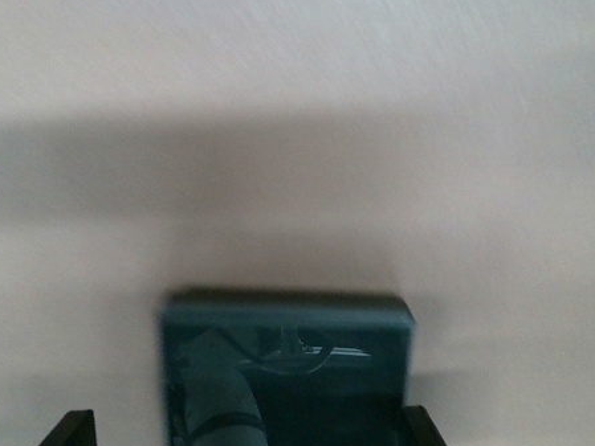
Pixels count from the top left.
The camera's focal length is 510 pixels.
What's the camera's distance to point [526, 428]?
17.0cm.
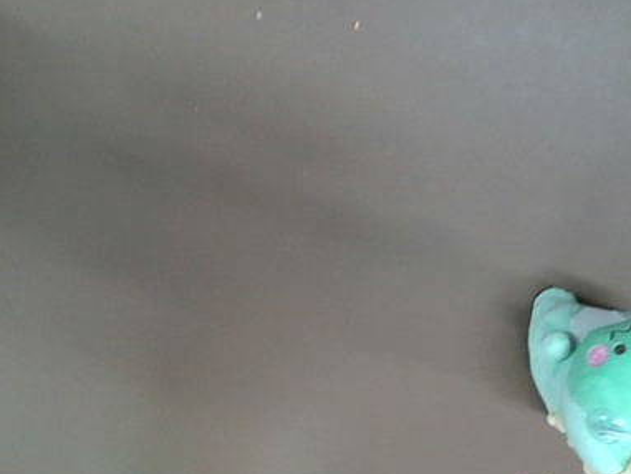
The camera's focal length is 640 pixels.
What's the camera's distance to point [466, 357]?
61.0cm.
